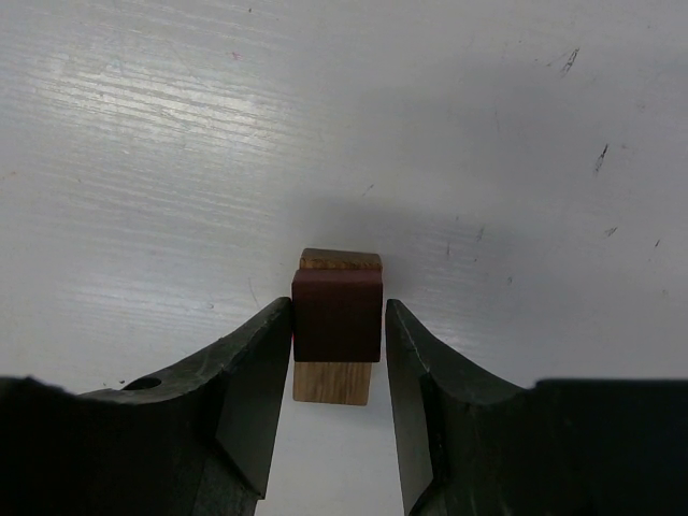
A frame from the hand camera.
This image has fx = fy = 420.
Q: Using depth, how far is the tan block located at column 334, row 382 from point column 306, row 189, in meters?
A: My estimate is 0.074 meters.
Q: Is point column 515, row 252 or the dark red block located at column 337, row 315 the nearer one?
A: Looks like the dark red block located at column 337, row 315.
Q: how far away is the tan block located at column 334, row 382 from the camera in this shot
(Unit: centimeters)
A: The camera is 16.1 centimeters from the tan block located at column 334, row 382.
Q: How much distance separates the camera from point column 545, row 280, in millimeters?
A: It's about 169 millimeters away.
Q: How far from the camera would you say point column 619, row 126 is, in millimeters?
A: Roughly 153 millimeters from the viewpoint.
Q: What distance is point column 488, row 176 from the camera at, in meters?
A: It's 0.157 meters away.
